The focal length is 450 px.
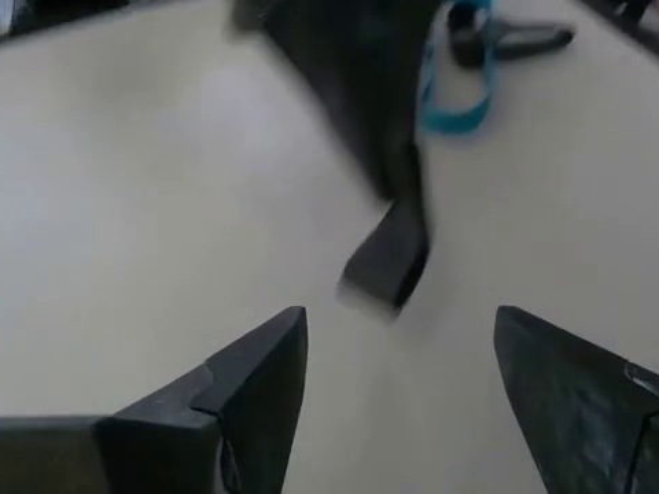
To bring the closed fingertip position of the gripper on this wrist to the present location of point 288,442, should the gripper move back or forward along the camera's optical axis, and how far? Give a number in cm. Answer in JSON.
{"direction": "back", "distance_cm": 1.8}

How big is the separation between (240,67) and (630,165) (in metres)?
0.251

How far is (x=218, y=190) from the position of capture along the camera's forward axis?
248 mm

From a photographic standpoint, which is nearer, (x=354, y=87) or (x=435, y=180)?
(x=354, y=87)

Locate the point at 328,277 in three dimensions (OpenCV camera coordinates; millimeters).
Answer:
(0, 14, 207)

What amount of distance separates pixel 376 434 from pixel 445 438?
2.5 cm

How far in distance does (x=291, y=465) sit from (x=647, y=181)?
219mm

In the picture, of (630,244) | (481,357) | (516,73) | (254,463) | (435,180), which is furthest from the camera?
(516,73)

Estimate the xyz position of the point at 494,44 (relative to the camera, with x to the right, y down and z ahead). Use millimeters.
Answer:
(109, -133, 286)

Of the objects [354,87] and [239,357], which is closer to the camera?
[239,357]

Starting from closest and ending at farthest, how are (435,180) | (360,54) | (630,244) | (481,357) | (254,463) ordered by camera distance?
(254,463), (360,54), (481,357), (630,244), (435,180)

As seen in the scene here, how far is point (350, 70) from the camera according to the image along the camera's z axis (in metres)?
0.126

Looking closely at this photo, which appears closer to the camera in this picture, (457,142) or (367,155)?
(367,155)

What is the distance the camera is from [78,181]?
10.41 inches

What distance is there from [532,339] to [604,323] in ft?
0.402

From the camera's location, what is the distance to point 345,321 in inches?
7.62

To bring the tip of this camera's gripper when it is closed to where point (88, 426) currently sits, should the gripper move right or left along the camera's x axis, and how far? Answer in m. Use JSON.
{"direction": "left", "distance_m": 0.037}

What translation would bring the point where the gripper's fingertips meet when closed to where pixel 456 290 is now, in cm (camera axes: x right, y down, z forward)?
(3.9, -0.1, 8.7)

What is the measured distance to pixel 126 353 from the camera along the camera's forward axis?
0.197 metres

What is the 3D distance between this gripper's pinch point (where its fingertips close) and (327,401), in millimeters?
79

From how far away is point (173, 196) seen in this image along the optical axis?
0.249 metres

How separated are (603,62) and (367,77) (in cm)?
23.6

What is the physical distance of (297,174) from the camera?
0.814ft

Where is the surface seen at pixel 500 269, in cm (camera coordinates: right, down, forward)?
(7.8, 1.0, 19.9)

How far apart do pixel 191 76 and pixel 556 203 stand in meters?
0.249

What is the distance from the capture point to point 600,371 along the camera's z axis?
6.7 centimetres

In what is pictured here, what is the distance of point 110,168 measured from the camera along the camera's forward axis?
268 mm
